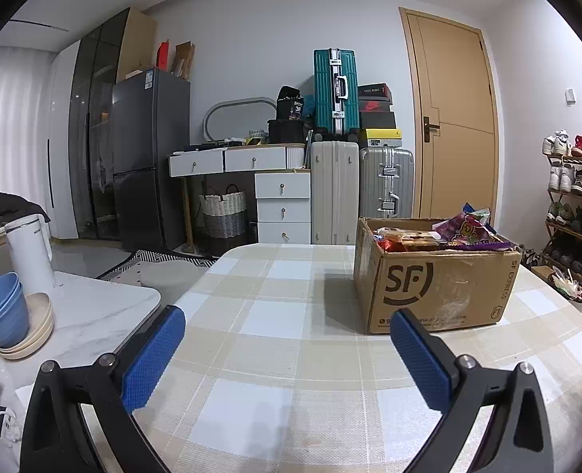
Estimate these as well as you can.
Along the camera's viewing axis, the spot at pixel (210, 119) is 188.1 centimeters out.
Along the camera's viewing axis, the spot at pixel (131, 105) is 147.5 centimeters out.
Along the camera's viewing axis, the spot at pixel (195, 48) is 175.9 centimeters out.
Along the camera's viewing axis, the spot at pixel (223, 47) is 173.5 centimeters out.
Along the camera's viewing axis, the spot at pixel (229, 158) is 147.8 centimeters out.
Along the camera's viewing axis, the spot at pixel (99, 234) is 187.0 centimeters out.
